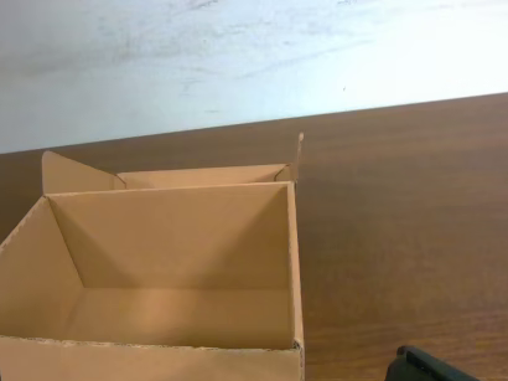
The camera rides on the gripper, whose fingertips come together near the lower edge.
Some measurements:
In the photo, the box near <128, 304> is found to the left of the gripper.
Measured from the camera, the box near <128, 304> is fourteen inches away.
